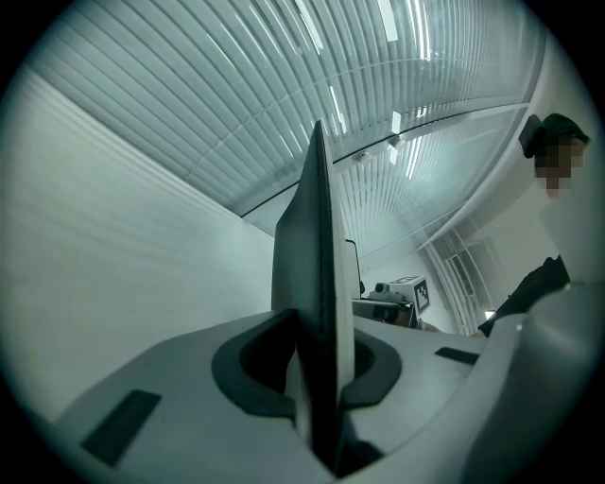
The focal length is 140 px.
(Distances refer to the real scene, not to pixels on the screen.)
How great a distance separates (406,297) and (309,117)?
36.4 centimetres

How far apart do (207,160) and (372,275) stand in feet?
12.364

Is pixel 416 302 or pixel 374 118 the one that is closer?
pixel 416 302

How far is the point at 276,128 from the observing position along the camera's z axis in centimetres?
22.1

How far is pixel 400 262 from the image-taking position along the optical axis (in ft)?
10.461

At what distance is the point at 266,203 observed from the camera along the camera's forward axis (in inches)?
14.84

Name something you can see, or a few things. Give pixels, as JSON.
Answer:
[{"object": "cover", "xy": [317, 265]}]

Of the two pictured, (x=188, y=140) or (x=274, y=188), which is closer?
(x=188, y=140)

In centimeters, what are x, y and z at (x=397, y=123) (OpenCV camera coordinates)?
(23.6, -29.5, 25.5)

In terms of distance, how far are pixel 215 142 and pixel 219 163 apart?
4.6cm

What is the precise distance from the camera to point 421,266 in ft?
9.958

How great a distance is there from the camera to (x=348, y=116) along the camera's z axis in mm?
230

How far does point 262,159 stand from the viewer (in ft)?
0.890

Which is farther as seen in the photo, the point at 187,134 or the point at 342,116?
the point at 342,116

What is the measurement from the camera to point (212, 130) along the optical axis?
182mm

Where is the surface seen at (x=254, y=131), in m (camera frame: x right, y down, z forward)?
(-0.086, -0.199, 0.214)

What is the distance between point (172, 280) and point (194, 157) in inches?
8.74

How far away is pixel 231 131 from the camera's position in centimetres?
19.8
